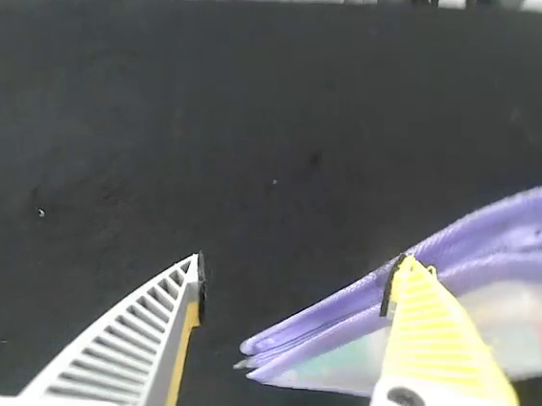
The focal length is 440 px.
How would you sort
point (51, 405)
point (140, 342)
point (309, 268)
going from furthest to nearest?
1. point (309, 268)
2. point (140, 342)
3. point (51, 405)

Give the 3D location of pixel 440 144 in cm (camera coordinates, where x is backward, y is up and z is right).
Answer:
(-33.2, 4.4, 12.7)

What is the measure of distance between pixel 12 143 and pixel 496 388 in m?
0.378

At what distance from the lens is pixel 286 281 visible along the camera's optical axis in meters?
0.294

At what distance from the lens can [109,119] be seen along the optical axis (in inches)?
13.86

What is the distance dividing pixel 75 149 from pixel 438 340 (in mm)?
321

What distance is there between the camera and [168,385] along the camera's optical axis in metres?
0.099

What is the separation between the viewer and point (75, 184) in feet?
1.084

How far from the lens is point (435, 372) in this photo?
0.289 ft

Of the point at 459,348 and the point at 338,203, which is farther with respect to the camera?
the point at 338,203

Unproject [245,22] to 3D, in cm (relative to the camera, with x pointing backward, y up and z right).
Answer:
(-38.7, 16.2, -2.3)

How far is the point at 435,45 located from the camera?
0.371 m

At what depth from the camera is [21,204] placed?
32.9 centimetres

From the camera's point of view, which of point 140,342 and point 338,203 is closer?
point 140,342

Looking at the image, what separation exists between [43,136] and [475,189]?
1.102 ft

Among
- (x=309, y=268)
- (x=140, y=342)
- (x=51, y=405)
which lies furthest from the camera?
(x=309, y=268)

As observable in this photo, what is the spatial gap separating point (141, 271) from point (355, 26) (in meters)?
0.272

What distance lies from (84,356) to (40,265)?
25.0 cm

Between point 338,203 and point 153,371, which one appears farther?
point 338,203

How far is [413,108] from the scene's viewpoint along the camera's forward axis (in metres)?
0.345

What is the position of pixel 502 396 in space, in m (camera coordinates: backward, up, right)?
(-0.081, -0.035, 0.041)

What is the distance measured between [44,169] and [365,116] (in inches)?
10.11

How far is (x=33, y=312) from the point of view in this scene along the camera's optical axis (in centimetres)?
29.6
